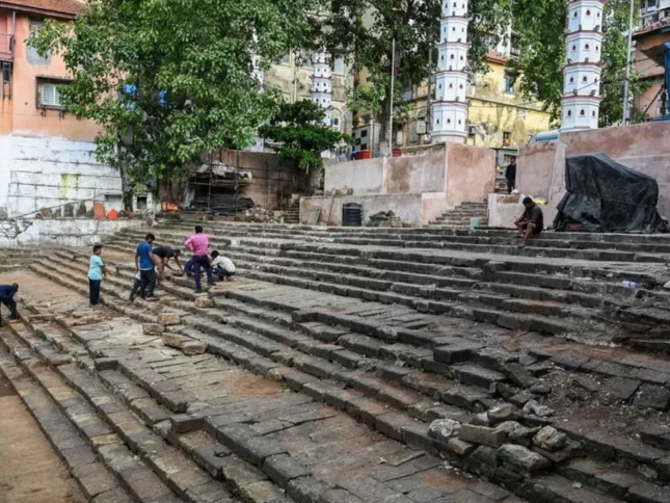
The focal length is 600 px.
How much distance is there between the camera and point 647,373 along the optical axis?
4.80 m

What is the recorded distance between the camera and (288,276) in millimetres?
11711

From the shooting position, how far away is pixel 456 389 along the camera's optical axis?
530 centimetres

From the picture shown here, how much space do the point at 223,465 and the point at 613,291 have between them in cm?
470

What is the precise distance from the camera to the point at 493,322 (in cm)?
709

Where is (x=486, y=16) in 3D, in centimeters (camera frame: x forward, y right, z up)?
(2166, 555, 861)

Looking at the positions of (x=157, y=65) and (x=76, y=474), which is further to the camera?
(x=157, y=65)

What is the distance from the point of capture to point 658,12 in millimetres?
26781

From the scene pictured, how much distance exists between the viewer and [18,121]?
897 inches

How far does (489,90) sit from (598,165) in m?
20.0

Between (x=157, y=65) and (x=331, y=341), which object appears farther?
(x=157, y=65)

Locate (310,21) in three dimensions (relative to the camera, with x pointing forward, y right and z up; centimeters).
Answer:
(2346, -95, 894)

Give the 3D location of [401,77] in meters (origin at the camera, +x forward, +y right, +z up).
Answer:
(24.81, 2.77, 7.23)

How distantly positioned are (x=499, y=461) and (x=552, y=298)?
11.5 ft

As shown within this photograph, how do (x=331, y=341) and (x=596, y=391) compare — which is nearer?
(x=596, y=391)

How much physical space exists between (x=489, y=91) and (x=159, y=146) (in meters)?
17.1

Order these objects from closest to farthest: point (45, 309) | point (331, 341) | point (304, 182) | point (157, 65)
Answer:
point (331, 341)
point (45, 309)
point (157, 65)
point (304, 182)

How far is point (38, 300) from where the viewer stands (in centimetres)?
1388

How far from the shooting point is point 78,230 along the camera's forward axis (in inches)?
872

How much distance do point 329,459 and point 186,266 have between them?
316 inches

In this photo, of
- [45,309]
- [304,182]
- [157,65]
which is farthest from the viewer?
[304,182]

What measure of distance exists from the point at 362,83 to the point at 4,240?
62.4 ft

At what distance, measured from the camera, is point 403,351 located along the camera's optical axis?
20.7 ft
